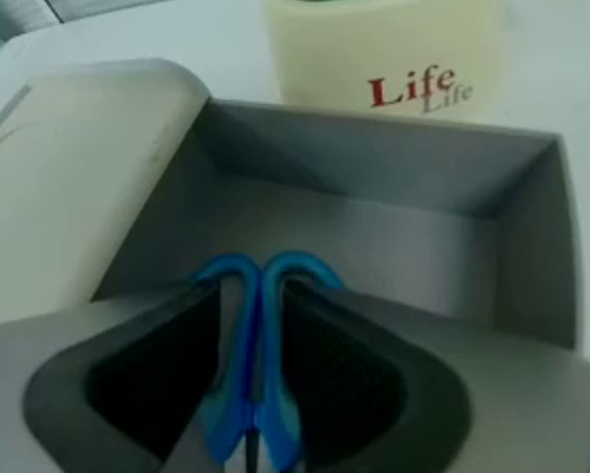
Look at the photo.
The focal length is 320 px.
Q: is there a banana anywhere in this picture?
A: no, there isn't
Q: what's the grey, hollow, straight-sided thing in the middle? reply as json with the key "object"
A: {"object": "open box"}
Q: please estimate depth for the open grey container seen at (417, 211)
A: Around 134 millimetres.
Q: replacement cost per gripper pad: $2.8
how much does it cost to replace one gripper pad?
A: $2.8
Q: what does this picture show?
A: a gripper with dark pads and blue curved parts between them is over an open grey box, with a pale round item marked "life" on the white surface behind it.
